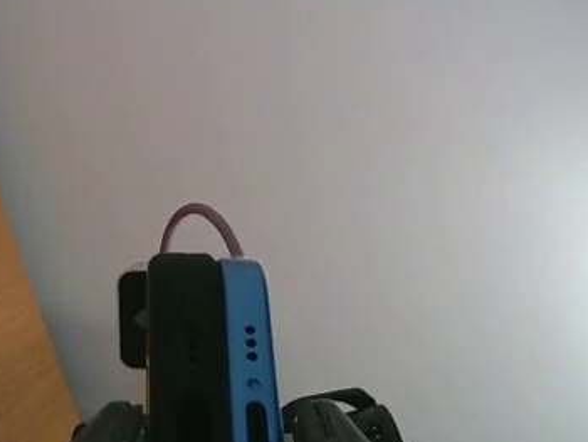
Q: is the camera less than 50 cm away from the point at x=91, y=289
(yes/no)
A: No.
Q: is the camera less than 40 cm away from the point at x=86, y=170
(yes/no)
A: No.
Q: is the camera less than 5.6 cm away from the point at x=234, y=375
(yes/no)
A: No.
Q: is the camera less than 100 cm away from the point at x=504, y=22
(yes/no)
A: Yes.
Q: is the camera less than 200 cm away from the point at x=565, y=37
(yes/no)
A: Yes.
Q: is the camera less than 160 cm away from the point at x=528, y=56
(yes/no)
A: Yes.
